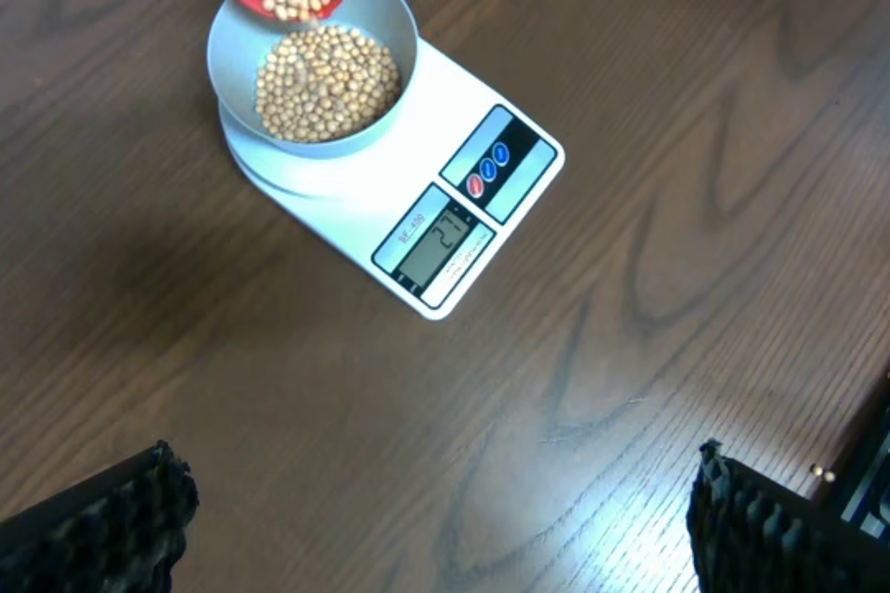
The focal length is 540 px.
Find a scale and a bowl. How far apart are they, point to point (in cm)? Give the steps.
Scale: pixel (417, 203), depth ≈ 35.4 cm
Bowl: pixel (246, 35), depth ≈ 32.3 cm
Gap in the image plane ≈ 14.1 cm
Depth gap = 35.4 − 32.3 = 3.1 cm
Total distance = √(gap in the image plane² + depth gap²) = √(14.1² + 3.1²) = 14.4 cm
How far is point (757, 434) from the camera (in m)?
0.359
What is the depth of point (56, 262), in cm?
36.2
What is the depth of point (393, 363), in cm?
35.8
